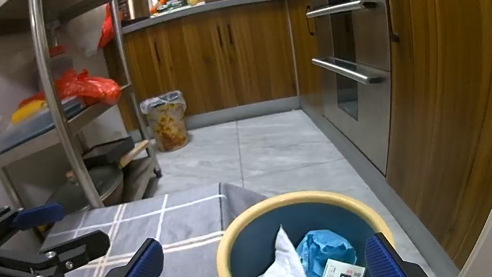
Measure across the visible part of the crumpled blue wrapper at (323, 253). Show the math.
Actual size ≈ 9.6 cm
Edges: (303, 270), (345, 237)
Size in pixels = √((345 - 303)² + (270 - 237)²) = 53 px
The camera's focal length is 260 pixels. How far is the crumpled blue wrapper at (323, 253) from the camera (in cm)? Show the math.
Depth = focal length × actual size / size in pixels = 260 × 9.6 / 53 = 47.1 cm
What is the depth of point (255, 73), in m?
1.56
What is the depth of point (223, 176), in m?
1.09
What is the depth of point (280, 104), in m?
1.68
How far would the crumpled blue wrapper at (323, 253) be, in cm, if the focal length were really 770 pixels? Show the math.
Depth = focal length × actual size / size in pixels = 770 × 9.6 / 53 = 139.5 cm
